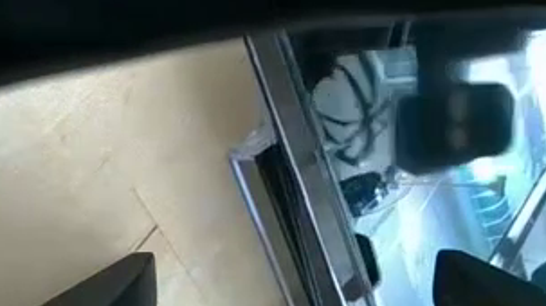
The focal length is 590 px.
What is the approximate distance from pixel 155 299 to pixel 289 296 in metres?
0.038

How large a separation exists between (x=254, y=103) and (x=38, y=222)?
0.054 meters

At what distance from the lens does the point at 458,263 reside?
10.0 centimetres

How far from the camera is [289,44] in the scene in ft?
0.411

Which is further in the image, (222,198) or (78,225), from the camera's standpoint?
(222,198)

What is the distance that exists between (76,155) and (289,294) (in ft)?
0.203

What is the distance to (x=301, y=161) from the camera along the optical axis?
12.9 centimetres

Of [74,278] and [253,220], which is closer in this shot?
[74,278]

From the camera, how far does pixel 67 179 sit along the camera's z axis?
4.05 inches

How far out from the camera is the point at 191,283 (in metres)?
0.122

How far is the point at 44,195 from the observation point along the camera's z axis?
0.100 metres

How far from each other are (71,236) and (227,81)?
4.6 centimetres

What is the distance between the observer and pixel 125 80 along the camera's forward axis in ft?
0.361

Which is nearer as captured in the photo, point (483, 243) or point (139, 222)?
point (139, 222)

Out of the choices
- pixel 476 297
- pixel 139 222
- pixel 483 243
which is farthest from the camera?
pixel 483 243

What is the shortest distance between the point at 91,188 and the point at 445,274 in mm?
66

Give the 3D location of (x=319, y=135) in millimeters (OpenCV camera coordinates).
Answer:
(10, -4, 131)

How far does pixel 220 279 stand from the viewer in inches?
5.01

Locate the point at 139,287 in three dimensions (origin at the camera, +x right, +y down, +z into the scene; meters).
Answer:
(-0.022, 0.022, 0.093)

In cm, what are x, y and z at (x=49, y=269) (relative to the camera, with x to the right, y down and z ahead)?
(-4.0, 2.1, 10.1)

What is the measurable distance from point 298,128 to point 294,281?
0.036 m

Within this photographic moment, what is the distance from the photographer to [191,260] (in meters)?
0.122

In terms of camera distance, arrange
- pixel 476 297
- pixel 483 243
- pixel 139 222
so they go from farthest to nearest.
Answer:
pixel 483 243
pixel 139 222
pixel 476 297
